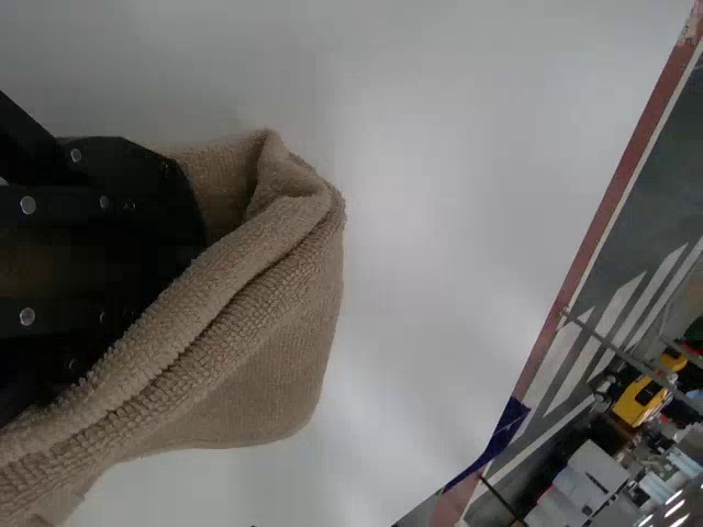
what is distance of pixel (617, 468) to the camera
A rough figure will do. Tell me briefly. Close to 704 cm.
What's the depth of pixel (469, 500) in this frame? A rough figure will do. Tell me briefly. The depth is 560 cm.
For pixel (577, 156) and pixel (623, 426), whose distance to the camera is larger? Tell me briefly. My answer is pixel (623, 426).
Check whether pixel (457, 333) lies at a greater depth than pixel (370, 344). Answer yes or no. yes
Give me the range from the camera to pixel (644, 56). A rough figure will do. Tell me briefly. 37 cm or so.
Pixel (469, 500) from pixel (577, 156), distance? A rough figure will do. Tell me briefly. Looks like 627 cm.
